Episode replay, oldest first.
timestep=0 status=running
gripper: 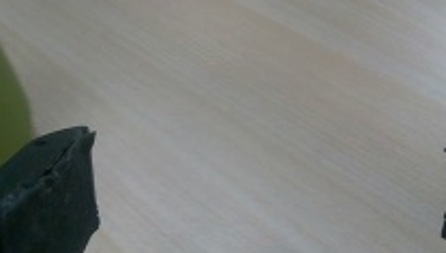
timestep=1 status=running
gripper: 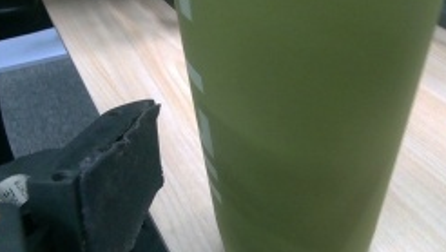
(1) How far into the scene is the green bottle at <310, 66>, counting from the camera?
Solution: 8.5 cm
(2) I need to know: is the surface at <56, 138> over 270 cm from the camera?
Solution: no
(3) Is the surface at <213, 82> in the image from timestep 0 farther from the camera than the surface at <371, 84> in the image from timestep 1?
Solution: yes
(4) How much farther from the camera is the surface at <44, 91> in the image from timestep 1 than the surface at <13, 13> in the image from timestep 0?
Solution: 101.3 cm
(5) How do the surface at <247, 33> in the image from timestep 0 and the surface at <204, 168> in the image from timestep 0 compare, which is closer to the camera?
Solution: the surface at <204, 168> in the image from timestep 0
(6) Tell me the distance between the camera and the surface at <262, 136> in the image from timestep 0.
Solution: 17.2 cm
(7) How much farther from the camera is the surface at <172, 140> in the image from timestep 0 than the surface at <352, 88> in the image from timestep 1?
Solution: 7.7 cm
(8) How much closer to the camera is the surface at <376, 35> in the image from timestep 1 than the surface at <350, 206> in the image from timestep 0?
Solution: 6.7 cm
